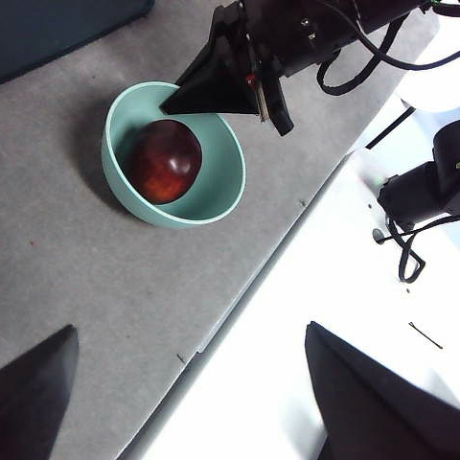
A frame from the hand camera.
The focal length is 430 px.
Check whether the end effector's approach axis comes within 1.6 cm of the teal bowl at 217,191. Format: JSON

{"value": false}

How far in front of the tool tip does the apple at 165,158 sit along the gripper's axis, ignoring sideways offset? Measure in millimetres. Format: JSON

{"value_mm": 212}

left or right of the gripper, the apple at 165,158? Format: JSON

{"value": "left"}

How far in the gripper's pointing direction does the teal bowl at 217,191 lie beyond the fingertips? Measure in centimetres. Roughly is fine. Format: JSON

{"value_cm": 25}

